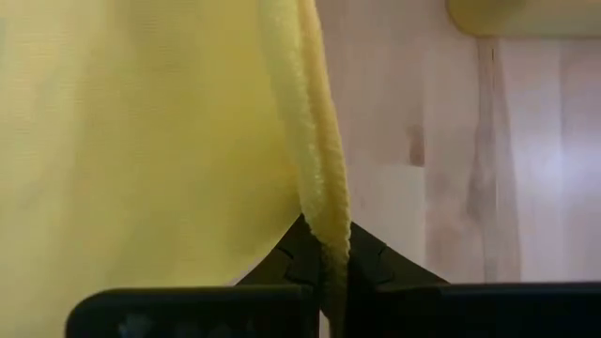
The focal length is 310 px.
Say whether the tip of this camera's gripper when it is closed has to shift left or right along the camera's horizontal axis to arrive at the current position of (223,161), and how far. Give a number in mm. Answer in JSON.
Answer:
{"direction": "left", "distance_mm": 50}

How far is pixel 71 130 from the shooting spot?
6.03 inches

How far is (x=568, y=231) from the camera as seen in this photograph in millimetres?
185

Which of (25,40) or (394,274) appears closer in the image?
(394,274)

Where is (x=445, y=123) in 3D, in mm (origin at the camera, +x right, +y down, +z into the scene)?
(84, -26, 175)

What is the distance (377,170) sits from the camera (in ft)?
0.557

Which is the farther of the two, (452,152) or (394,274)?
(452,152)

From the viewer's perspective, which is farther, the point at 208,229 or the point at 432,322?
the point at 208,229

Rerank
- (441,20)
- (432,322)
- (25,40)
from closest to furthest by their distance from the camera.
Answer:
1. (432,322)
2. (25,40)
3. (441,20)

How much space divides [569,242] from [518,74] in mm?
107

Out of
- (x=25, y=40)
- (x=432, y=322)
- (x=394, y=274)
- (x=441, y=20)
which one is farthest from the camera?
(x=441, y=20)

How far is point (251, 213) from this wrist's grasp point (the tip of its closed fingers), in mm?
65

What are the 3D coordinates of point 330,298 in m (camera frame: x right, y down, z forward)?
(0.008, 0.033, 0.078)

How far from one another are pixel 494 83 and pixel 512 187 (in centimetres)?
6.3

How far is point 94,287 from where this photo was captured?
0.151 m

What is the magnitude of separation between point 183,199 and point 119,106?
0.191 ft

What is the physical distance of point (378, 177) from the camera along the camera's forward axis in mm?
170

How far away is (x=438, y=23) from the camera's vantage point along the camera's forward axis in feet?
0.574

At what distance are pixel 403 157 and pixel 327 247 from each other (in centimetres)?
10.9

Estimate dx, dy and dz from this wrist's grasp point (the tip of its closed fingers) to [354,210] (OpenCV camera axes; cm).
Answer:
(2.0, 0.5, 5.9)

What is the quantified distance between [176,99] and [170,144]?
0.023 m

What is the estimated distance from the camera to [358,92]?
0.168 m

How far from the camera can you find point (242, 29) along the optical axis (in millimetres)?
164

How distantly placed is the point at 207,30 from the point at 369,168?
11.4 cm

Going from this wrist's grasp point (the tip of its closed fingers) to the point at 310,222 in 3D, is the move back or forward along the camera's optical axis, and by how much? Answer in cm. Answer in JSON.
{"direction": "back", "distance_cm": 1.9}

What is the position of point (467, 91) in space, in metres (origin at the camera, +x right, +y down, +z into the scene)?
(0.098, -0.045, 0.177)

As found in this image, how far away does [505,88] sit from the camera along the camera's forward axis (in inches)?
7.10
